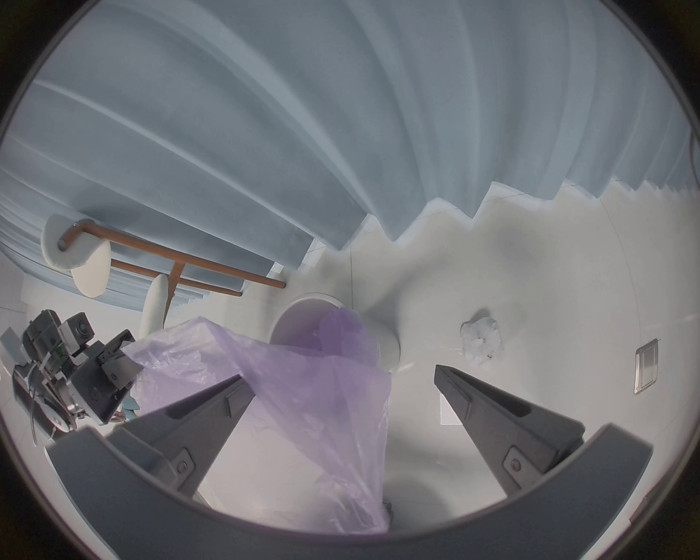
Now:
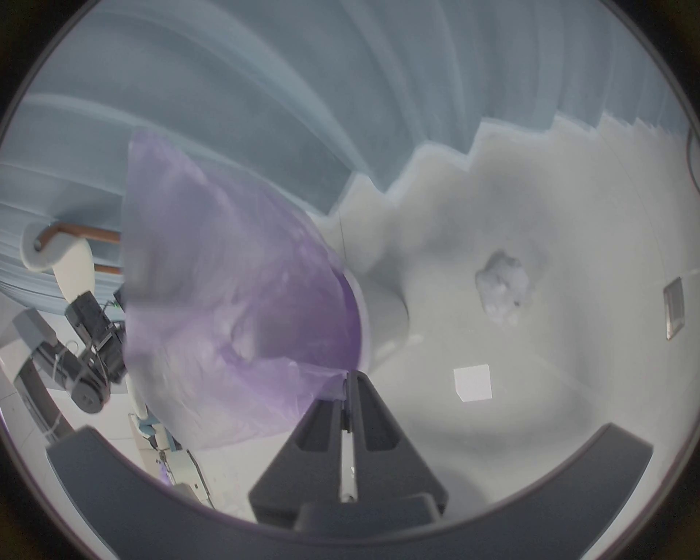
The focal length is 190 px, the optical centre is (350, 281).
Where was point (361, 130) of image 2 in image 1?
[383, 193]
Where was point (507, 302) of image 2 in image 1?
[482, 354]
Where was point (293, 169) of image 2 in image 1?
[317, 211]
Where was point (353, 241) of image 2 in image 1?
[361, 277]
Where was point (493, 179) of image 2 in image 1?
[491, 242]
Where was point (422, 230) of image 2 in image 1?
[422, 279]
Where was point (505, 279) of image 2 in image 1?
[483, 335]
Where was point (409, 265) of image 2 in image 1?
[407, 308]
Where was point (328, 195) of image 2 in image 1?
[343, 234]
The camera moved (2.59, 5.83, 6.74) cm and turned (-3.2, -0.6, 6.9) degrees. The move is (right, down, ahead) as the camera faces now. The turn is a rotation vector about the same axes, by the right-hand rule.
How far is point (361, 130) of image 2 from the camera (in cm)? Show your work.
Match in image 1: (383, 193)
Lens distortion: too large to triangulate
Depth ≈ 26.7 cm
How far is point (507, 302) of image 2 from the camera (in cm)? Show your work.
Match in image 1: (482, 354)
Lens distortion: too large to triangulate
Depth ≈ 24.4 cm
